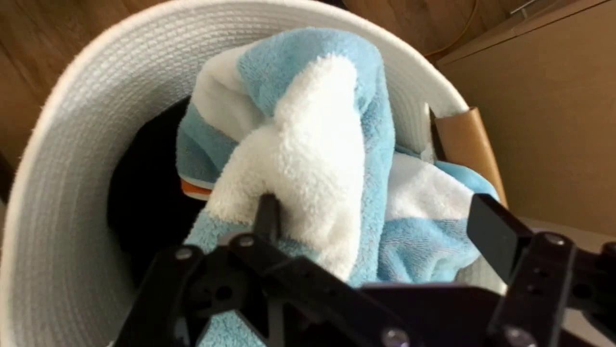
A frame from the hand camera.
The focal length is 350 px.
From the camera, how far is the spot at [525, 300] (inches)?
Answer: Depth: 3.2 inches.
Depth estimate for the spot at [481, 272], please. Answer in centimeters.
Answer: I'd estimate 29.3 centimeters.
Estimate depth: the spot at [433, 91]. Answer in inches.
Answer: 11.5 inches.
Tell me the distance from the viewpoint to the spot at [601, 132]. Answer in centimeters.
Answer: Close to 69.5 centimeters.
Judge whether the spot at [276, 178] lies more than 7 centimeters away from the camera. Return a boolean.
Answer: True
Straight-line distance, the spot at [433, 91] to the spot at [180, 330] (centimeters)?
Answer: Around 27.0 centimeters, point to point.
